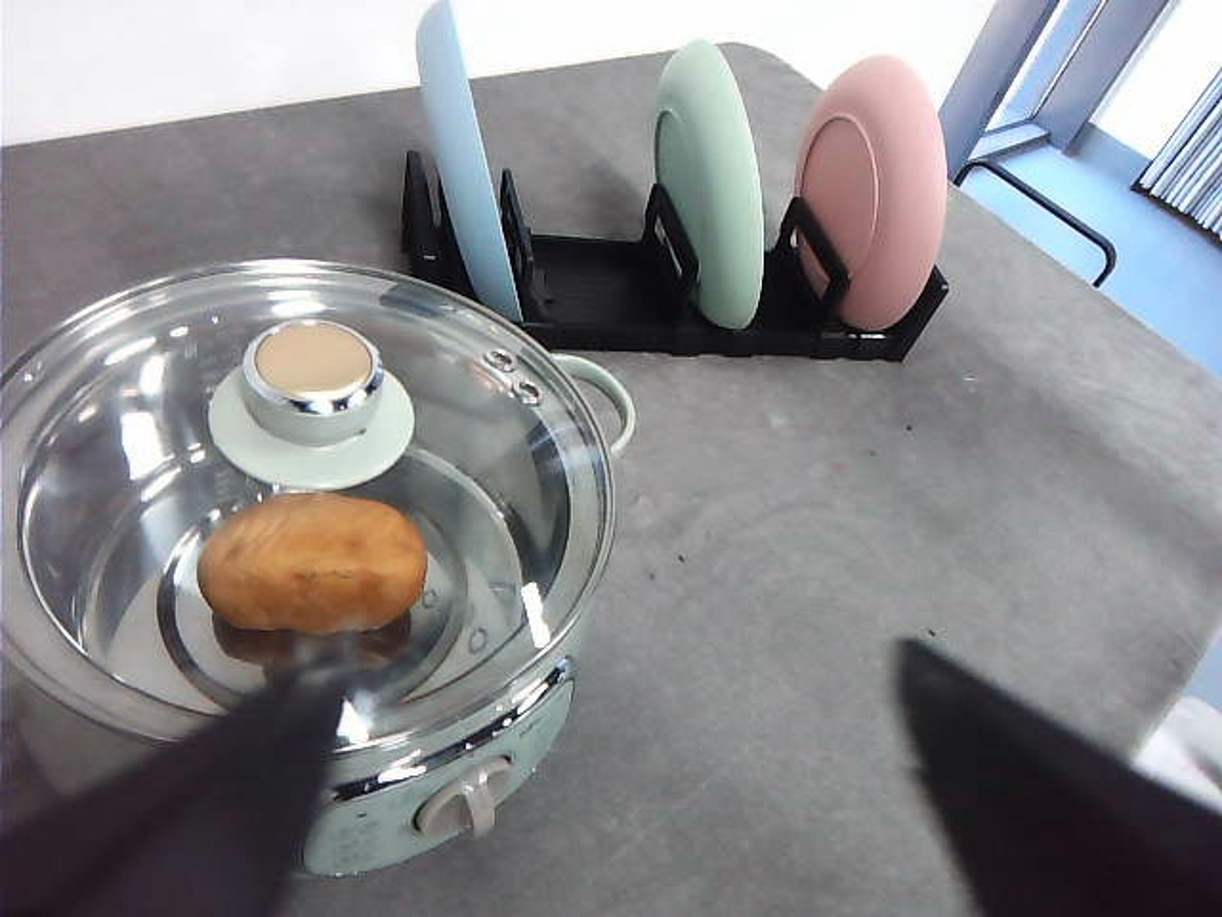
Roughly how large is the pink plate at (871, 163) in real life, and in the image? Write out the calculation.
True span ≈ 17.2 cm
Opposite edges: (840, 76), (917, 296)
Apparent span = √((917 − 840)² + (296 − 76)²) = 233 px
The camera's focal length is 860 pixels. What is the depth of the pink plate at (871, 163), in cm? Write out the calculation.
Distance from the camera = focal length × true span ÷ apparent span = 860 × 17.2 ÷ 233 = 63.5 cm
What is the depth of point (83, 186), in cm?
62.3
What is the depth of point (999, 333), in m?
0.810
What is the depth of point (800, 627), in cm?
52.8
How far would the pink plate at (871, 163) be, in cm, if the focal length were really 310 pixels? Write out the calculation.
Distance from the camera = focal length × true span ÷ apparent span = 310 × 17.2 ÷ 233 = 22.9 cm
